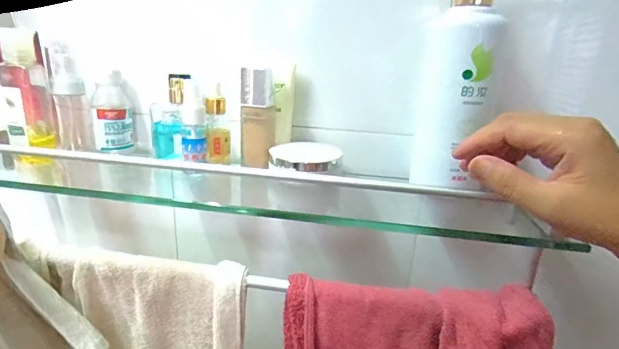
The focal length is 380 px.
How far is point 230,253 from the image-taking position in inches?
19.32

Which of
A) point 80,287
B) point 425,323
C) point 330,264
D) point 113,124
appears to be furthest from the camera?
point 330,264

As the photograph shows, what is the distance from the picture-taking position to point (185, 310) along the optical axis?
372 mm

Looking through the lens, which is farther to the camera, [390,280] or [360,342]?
[390,280]

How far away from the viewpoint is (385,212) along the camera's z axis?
1.445 feet

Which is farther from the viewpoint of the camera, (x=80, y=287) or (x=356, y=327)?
(x=80, y=287)

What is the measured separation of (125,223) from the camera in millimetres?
512

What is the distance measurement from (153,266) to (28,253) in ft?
0.417

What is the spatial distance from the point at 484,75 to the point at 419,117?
7.2 cm

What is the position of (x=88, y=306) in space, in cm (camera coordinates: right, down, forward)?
(-22.4, 13.3, 38.4)

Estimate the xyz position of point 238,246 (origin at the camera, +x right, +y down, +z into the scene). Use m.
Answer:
(-0.091, 0.093, 0.487)

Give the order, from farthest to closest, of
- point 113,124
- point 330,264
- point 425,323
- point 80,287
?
point 330,264
point 113,124
point 80,287
point 425,323

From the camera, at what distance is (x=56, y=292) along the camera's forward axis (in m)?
0.374

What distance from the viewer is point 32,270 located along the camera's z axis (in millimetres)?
367

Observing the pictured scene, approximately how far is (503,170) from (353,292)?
0.538 feet

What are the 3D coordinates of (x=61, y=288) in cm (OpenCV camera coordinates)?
(-25.2, 11.6, 38.5)

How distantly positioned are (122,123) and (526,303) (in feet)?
1.441

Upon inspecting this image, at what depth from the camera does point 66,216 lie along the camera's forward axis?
1.695 ft

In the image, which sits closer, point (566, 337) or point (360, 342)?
point (360, 342)

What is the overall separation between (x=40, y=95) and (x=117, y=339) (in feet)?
0.895

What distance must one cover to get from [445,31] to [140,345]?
43.9 cm

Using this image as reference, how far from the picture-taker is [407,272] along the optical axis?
0.450 meters

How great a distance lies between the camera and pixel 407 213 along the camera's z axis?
428 mm
